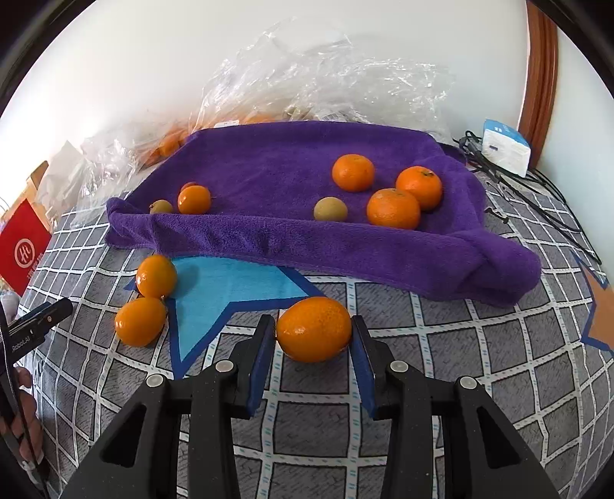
<question>how wide would u say the small orange at column 314, row 329 is</question>
<answer>33 mm</answer>
<question>How far does the small orange at column 314, row 329 lie from the point of view of this shot?</question>
<answer>96 mm</answer>
